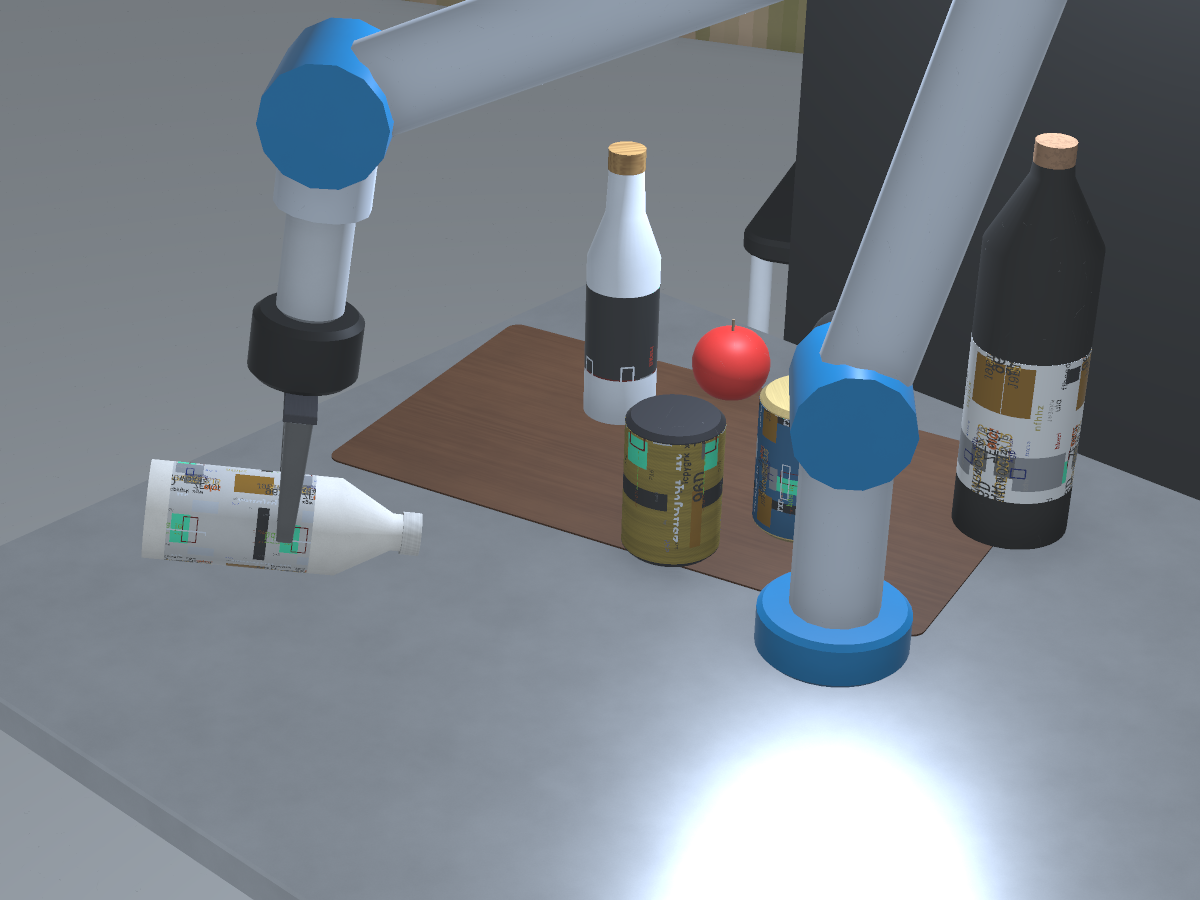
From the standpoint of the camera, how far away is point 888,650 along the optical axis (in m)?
1.57

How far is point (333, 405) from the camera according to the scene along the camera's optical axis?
6.311ft

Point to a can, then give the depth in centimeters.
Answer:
(673, 480), 166.8 centimeters

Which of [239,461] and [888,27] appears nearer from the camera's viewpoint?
[239,461]

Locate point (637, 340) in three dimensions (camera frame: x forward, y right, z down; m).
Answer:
(1.868, 0.030, -0.089)

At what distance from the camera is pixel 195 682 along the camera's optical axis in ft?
5.13

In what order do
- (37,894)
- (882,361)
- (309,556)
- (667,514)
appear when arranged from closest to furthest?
(882,361) < (309,556) < (667,514) < (37,894)

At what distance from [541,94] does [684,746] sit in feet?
10.82

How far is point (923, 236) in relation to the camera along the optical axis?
1.43m

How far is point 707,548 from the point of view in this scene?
1.71 metres

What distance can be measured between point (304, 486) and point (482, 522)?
0.710 ft

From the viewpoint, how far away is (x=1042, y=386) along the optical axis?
1.68 metres

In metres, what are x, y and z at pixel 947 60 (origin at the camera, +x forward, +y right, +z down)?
(1.392, 0.210, -0.235)

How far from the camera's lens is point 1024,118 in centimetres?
216.1

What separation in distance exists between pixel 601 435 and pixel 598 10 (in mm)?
559

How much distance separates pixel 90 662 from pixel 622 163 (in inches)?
22.36

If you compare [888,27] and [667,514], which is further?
[888,27]

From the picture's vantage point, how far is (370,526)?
1586mm
